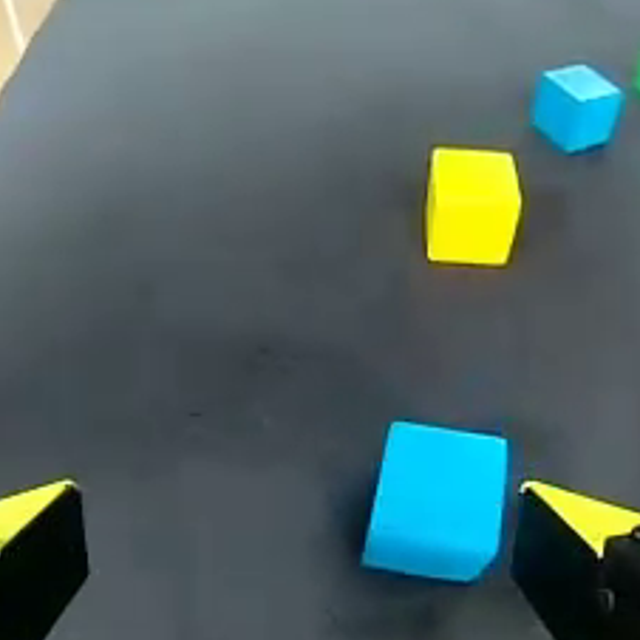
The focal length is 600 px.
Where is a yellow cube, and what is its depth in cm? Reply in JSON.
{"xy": [477, 202], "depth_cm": 19.7}
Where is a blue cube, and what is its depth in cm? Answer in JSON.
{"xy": [576, 106], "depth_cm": 24.6}
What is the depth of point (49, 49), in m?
0.36
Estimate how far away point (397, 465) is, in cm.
13.4
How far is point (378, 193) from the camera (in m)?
0.24
